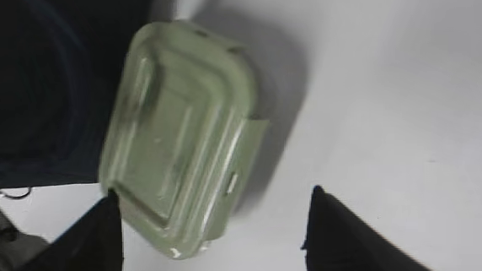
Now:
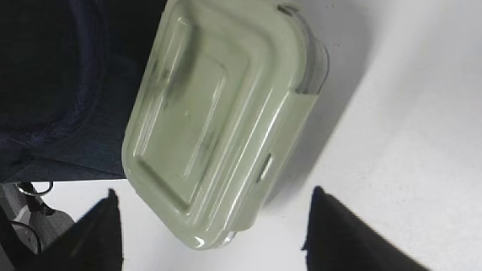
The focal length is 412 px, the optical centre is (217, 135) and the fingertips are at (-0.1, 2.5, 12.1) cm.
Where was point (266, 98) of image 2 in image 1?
[227, 125]
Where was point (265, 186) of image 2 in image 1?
[232, 200]
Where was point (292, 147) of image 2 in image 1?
[251, 165]
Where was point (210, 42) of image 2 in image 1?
[172, 79]
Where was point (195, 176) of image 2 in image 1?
[170, 194]
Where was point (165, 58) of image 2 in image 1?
[134, 93]
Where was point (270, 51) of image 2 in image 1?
[225, 85]
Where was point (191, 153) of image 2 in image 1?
[165, 174]
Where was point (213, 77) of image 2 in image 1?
[178, 108]
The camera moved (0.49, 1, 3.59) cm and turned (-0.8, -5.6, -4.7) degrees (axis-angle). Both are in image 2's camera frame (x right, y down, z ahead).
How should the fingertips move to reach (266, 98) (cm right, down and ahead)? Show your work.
Match in image 1: (227, 125)
Lens distortion: small
Without the rotation = (227, 125) rotated by (0.8, 5.6, 4.7) degrees = (269, 122)
Parallax in y = 122 − 98 = 24 px
Pixels from centre = 122 − 135 = -13 px
Depth = (focal length × move down − pixels from centre × move ahead) ÷ parallax = (412 × 1 − (-13) × 3.59) ÷ 24 = (412 − (-46.67)) ÷ 24 = 458.67 ÷ 24 = 19.1 cm
Right of the camera = (x − centre x) × depth ÷ focal length = (266 − 217) × 19.1 ÷ 412 = 2.3 cm
Down from the camera = (y − centre y) × depth ÷ focal length = (98 − 135) × 19.1 ÷ 412 = -1.7 cm
From the fingertips = (right, down, depth) − fingertips = (2.3, -1.7, 19.1) − (-0.1, 2.5, 12.1) = (2.4, -4.2, 7.0) cm
If I closed now, would that point be between the fingertips? no
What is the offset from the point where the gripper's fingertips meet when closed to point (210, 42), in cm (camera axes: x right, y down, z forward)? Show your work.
Match in image 1: (172, 79)
Lens distortion: small
Without the rotation = (172, 79) rotated by (0.8, 5.6, 4.7) degrees = (217, 72)
Parallax in y = 72 − 42 = 30 px
Pixels from centre = 72 − 135 = -63 px
Depth = (focal length × move down − pixels from centre × move ahead) ÷ parallax = (412 × 1 − (-63) × 3.59) ÷ 30 = (412 − (-226.17)) ÷ 30 = 638.17 ÷ 30 = 21.3 cm
Right of the camera = (x − centre x) × depth ÷ focal length = (210 − 217) × 21.3 ÷ 412 = -0.4 cm
Down from the camera = (y − centre y) × depth ÷ focal length = (42 − 135) × 21.3 ÷ 412 = -4.8 cm
From the fingertips = (right, down, depth) − fingertips = (-0.4, -4.8, 21.3) − (-0.1, 2.5, 12.1) = (-0.3, -7.3, 9.2) cm
If I closed now, would that point be between the fingertips? no
